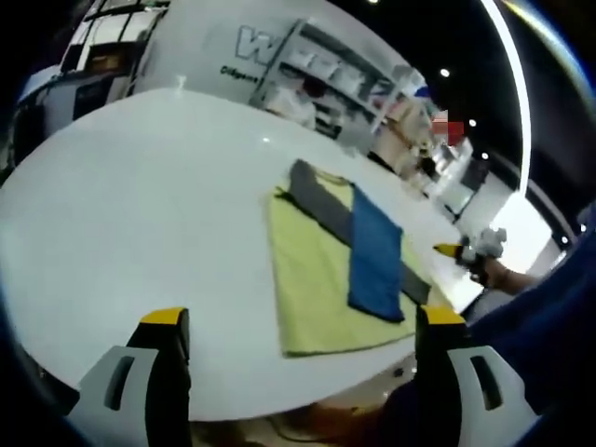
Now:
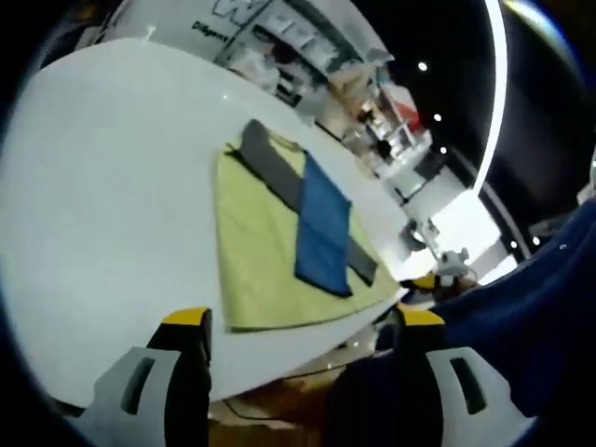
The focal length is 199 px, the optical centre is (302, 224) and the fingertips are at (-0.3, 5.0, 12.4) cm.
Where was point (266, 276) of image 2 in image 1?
[320, 306]
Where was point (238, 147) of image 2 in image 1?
[288, 189]
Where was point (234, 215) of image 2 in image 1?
[289, 254]
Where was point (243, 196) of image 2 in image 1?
[295, 235]
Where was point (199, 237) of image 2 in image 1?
[257, 274]
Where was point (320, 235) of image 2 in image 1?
[373, 264]
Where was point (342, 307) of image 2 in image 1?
[394, 332]
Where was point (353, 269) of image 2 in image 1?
[406, 294]
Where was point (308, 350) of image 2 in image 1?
[358, 372]
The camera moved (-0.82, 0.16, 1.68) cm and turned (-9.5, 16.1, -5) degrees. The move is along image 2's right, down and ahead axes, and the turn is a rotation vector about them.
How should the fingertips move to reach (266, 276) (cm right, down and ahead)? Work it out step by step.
In image 1: (320, 306)
Lens distortion: small
Corrected for the turn = (320, 306) rotated by (9.5, -16.1, 5) degrees = (258, 269)
Disparity in x = 258 - 266 = -8 px, too small to triangulate
Depth by eye: about 17.7 cm
Right of the camera: about -3.3 cm
Down from the camera: about 4.8 cm
From the fingertips = (right, down, depth) - fingertips = (-3.3, 4.8, 17.7) - (-0.3, 5.0, 12.4) = (-3.0, -0.2, 5.3) cm
Between the fingers? no
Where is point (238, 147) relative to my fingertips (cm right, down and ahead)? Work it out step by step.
In image 1: (288, 189)
Lens distortion: small
Corrected for the turn = (288, 189) rotated by (9.5, -16.1, 5) degrees = (232, 146)
Disparity in x = 232 - 238 = -6 px, too small to triangulate
Depth by eye: about 28.1 cm
Right of the camera: about -9.9 cm
Down from the camera: about -11.9 cm
From the fingertips = (right, down, depth) - fingertips = (-9.9, -11.9, 28.1) - (-0.3, 5.0, 12.4) = (-9.6, -16.9, 15.7) cm
Between the fingers? no
